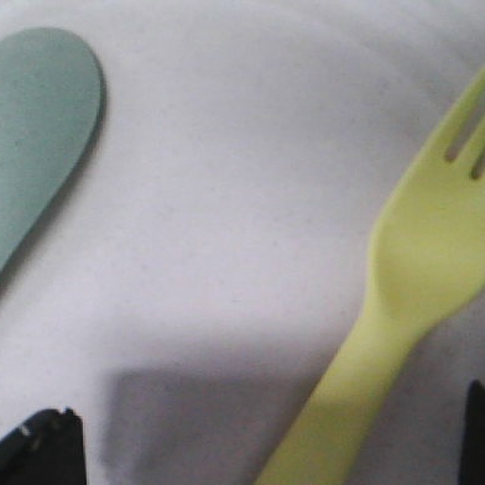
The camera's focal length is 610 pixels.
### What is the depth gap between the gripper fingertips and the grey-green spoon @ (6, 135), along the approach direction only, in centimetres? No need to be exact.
Depth-wise, along the approach, the grey-green spoon @ (6, 135) lies in front of the fingers by 3 centimetres.

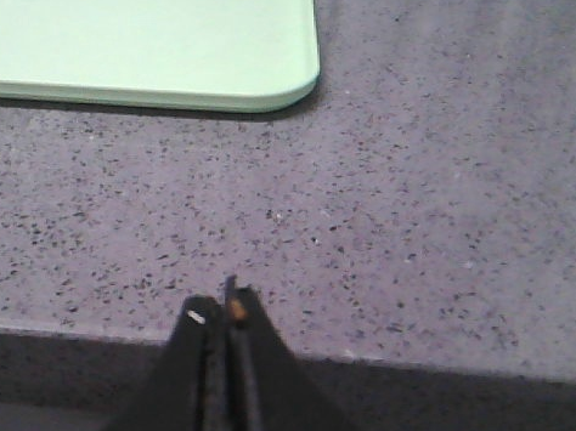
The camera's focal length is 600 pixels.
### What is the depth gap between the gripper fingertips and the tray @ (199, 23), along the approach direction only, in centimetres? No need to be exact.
Depth-wise, along the approach, the tray @ (199, 23) lies in front of the fingers by 28 centimetres.

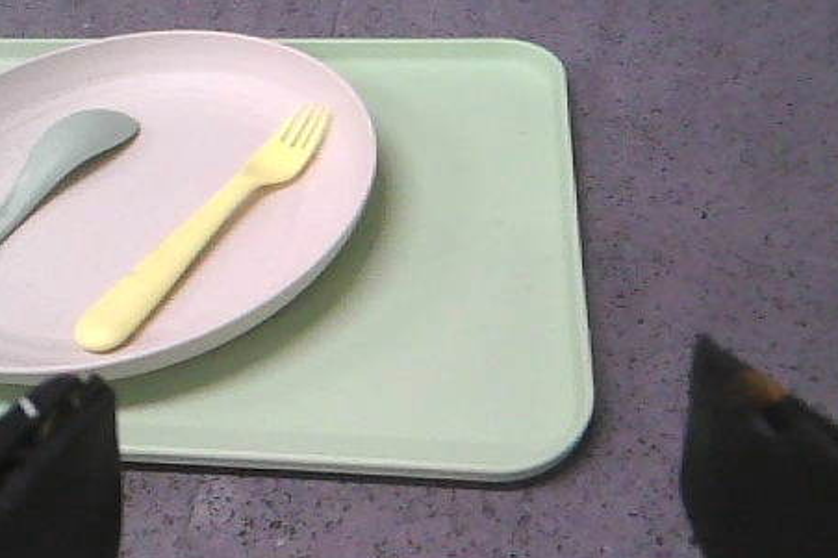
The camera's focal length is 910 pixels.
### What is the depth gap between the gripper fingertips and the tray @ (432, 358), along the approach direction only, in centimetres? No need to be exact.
Depth-wise, along the approach, the tray @ (432, 358) lies in front of the fingers by 20 centimetres.

